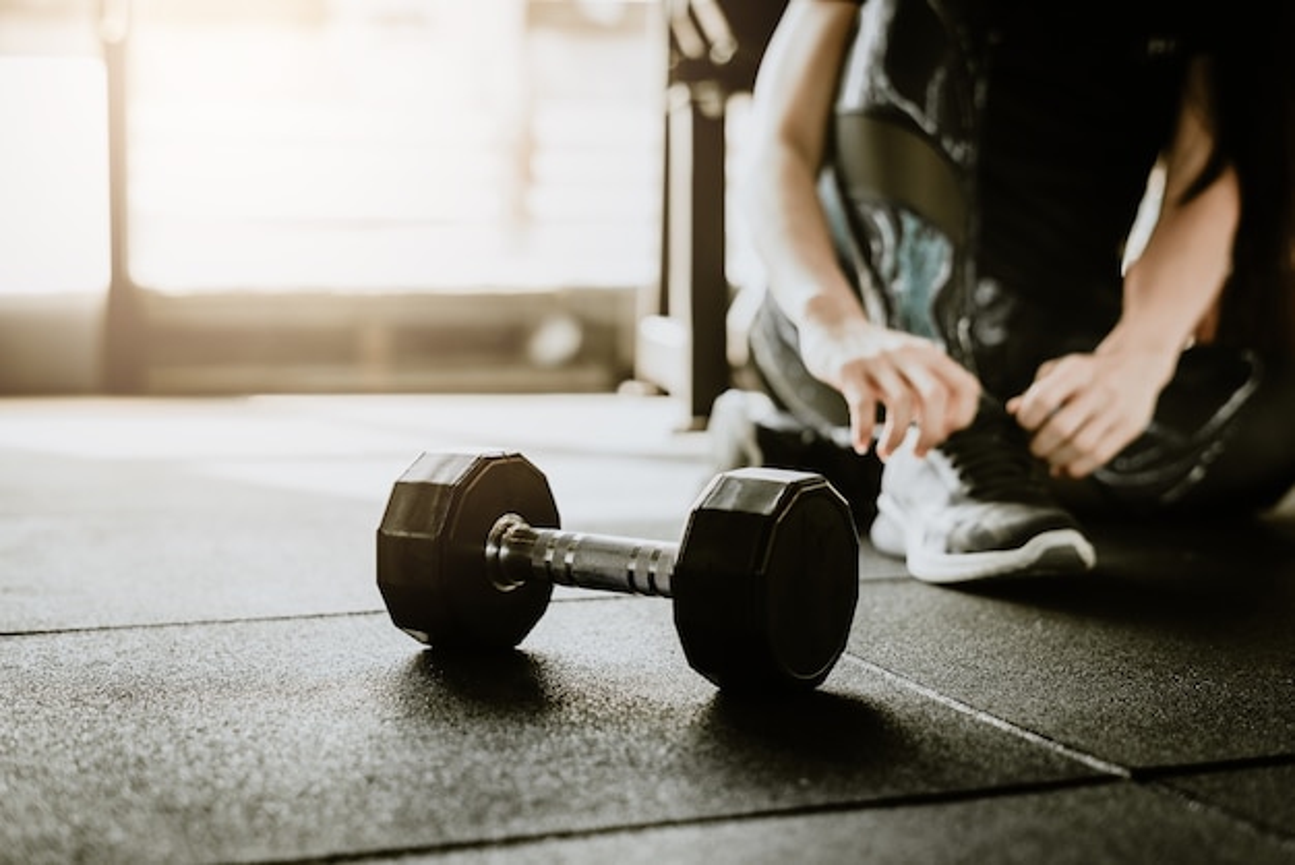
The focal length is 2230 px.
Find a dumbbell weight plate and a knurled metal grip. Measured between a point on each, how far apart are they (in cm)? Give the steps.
Dumbbell weight plate: at (766, 580), depth ≈ 124.1 cm
Knurled metal grip: at (578, 559), depth ≈ 134.4 cm
Difference in the image plane ≈ 10.8 cm
Depth difference = 134.4 - 124.1 = 10.3 cm
Distance = sqrt(difference in the image plane^2 + depth difference^2) = sqrt(10.8^2 + 10.3^2) = 14.9 cm
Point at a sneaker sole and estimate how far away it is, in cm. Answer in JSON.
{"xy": [989, 561], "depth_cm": 163.9}
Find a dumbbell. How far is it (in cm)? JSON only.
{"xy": [712, 576], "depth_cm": 125.2}
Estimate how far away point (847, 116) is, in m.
1.928
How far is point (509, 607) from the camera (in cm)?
140.8
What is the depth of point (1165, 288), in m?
1.890
